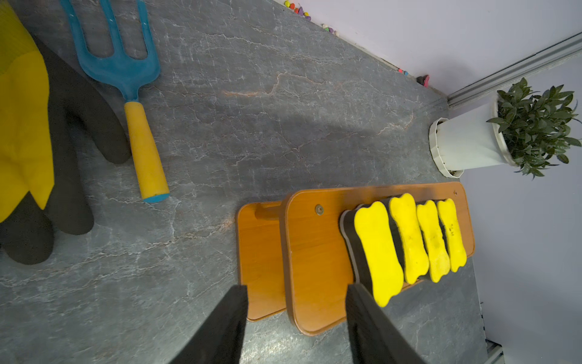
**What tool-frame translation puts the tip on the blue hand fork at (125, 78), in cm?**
18.2 centimeters to the left, 8.0 centimeters up and 18.3 centimeters forward

